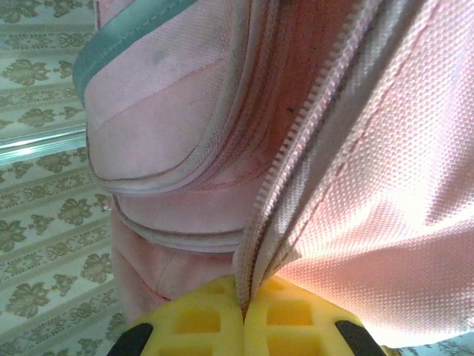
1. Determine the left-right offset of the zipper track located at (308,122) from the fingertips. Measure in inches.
0.5 right
